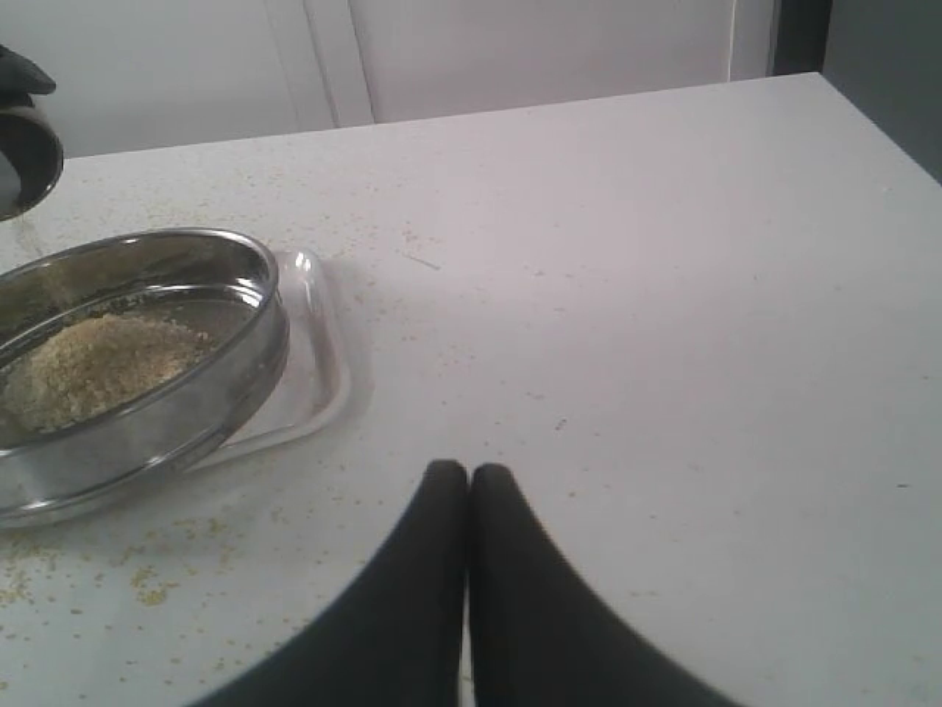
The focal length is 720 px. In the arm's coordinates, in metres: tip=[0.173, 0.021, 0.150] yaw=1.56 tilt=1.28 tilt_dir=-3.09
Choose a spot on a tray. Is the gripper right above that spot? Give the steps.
Tray: at (317, 370)
Where the gripper would land: below the picture
Error right in the picture ≈ -0.114 m
Error up in the picture ≈ 0.234 m
Picture right, in the arm's axes = (cos(yaw), sin(yaw)) = (cos(1.56), sin(1.56)) = (0.011, 1.000)
Picture up, in the arm's axes = (-sin(yaw), cos(yaw)) = (-1.000, 0.011)
Move = error right · picture right + error up · picture up = -0.114 · (0.011, 1.000) + 0.234 · (-1.000, 0.011) = (-0.235, -0.111) m
Goal = tip + move = (0.173, 0.021) + (-0.235, -0.111) = (-0.062, -0.090) m
Length of the move = √((-0.235)² + (-0.111)²) = 0.260 m
Lined up (within 0.02 m)? 0.260 ≥ 0.02, so no
